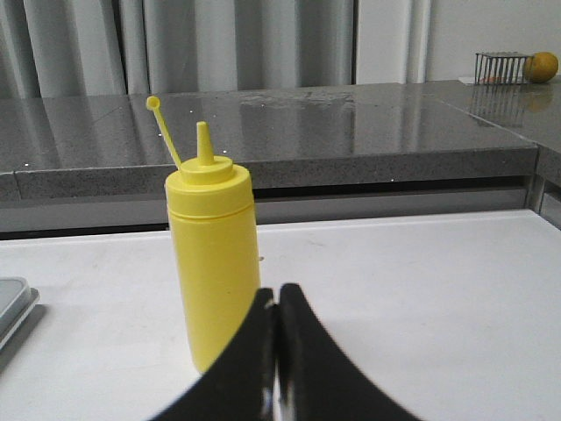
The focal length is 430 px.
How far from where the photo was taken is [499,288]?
1.464 ft

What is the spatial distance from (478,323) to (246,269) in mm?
230

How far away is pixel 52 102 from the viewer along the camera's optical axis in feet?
3.477

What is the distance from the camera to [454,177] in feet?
1.908

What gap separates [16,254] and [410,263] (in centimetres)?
49.4

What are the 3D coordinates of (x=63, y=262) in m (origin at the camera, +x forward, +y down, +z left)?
(0.537, 0.077, 0.264)

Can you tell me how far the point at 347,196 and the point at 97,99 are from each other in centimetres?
74.7

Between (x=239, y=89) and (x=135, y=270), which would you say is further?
(x=239, y=89)

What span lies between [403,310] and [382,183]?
23.0 centimetres

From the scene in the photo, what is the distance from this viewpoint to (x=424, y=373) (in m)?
0.347

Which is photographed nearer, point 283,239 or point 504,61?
point 283,239

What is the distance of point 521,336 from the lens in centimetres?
38.1

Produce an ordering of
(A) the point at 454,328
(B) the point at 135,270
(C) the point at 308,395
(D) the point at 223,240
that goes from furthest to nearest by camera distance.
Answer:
(B) the point at 135,270, (A) the point at 454,328, (D) the point at 223,240, (C) the point at 308,395

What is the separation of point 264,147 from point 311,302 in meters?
0.266

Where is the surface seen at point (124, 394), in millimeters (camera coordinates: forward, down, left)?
(341, 152, 120)

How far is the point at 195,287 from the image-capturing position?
0.314m

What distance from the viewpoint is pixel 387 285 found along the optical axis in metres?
0.460

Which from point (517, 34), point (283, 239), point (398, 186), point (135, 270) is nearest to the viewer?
point (135, 270)

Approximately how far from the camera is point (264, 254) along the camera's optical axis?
1.737 ft

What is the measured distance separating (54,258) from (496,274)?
52.3cm

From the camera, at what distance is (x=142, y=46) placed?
1110 mm

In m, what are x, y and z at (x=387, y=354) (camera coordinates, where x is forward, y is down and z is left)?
(0.367, 0.130, -0.093)

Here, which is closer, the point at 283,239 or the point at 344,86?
the point at 283,239
